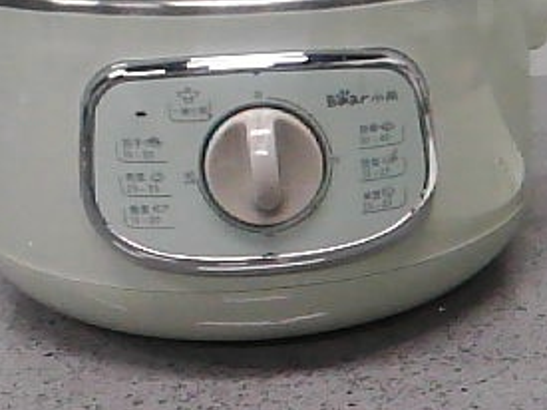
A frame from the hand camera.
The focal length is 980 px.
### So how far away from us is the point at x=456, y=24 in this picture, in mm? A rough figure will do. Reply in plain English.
I'd say 341 mm.

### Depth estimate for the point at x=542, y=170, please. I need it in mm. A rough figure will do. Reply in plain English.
The camera is 555 mm from the point at x=542, y=170.

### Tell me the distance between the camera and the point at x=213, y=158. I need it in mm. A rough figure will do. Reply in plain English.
Around 319 mm.

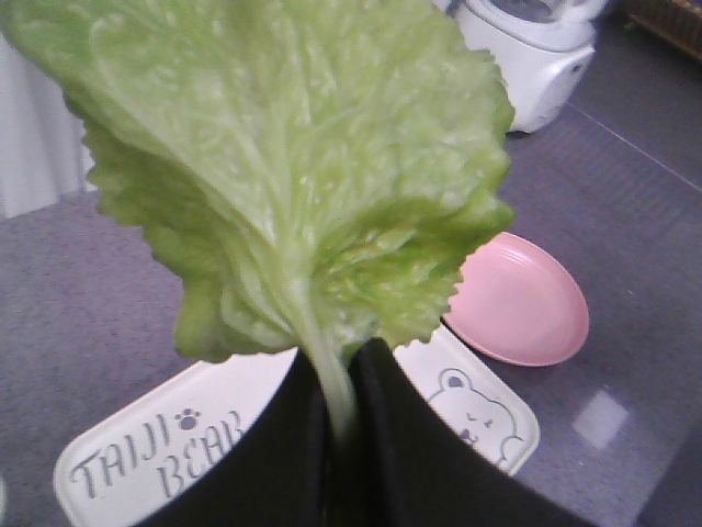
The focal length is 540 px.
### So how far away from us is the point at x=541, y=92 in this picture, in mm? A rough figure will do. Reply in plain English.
I'd say 838 mm.

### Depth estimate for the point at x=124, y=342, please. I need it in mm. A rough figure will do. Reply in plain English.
The camera is 536 mm from the point at x=124, y=342.

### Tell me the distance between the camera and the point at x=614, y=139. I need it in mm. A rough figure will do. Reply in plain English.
Around 1000 mm.

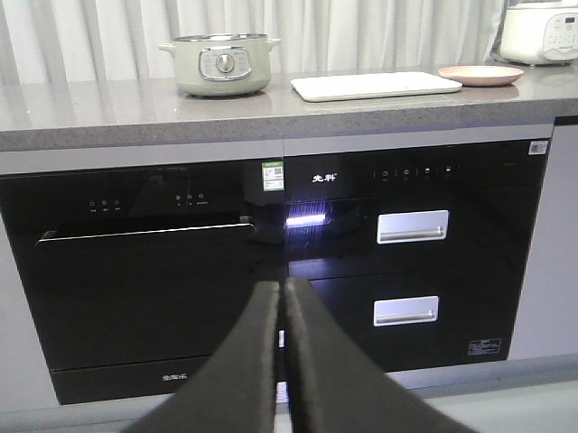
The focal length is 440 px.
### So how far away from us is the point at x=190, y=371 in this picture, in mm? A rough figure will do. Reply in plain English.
I'd say 1122 mm.

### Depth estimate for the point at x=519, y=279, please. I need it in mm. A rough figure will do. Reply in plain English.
The camera is 1112 mm from the point at x=519, y=279.

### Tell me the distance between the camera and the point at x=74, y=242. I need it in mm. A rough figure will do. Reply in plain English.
Around 934 mm.

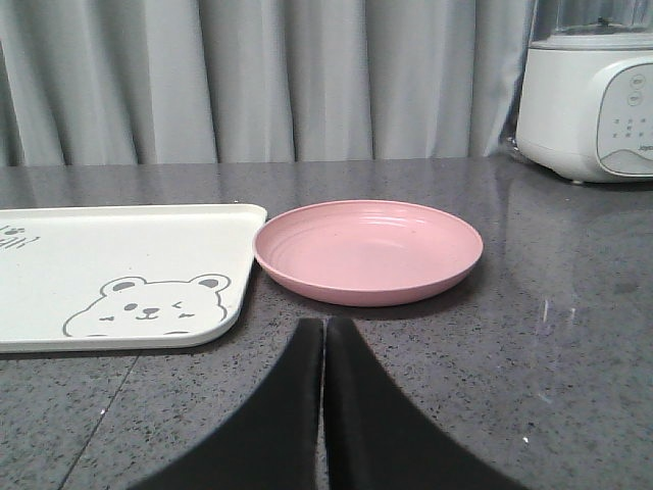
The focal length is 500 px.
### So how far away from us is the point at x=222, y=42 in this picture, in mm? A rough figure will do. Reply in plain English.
I'd say 777 mm.

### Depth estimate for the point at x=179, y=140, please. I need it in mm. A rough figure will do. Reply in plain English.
The camera is 815 mm from the point at x=179, y=140.

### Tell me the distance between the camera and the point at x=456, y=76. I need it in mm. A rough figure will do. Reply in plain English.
Around 778 mm.

